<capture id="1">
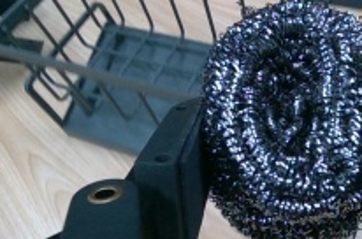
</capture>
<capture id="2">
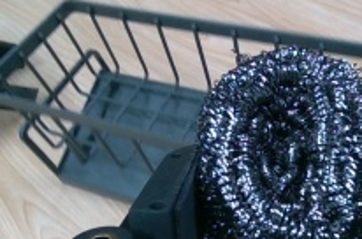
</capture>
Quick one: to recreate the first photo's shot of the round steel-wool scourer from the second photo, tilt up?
no
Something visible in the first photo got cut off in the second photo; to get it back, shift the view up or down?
down
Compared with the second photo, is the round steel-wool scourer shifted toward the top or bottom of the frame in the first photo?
top
